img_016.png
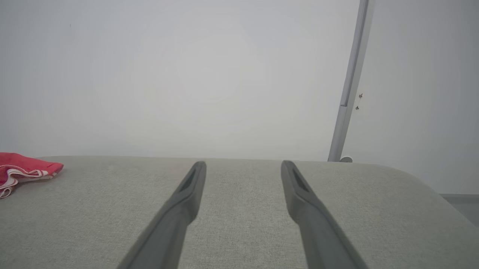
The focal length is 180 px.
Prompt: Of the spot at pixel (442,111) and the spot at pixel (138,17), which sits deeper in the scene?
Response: The spot at pixel (442,111)

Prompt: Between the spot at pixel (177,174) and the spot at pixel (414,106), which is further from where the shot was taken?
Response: The spot at pixel (414,106)

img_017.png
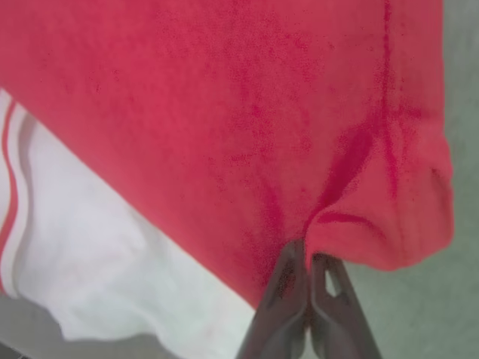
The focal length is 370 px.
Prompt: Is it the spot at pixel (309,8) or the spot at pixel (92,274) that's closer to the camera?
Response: The spot at pixel (309,8)

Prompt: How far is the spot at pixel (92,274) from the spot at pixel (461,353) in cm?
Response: 15 cm

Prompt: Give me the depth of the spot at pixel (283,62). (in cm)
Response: 11 cm

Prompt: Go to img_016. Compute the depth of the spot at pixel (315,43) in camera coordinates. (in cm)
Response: 52 cm

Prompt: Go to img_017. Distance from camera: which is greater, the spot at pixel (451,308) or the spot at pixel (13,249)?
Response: The spot at pixel (13,249)

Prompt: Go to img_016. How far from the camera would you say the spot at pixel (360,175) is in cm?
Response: 40 cm

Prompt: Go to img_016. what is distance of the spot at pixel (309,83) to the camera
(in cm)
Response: 57 cm

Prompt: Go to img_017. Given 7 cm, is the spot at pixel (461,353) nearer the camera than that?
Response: No

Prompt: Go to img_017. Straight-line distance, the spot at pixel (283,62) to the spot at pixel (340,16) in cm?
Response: 2 cm

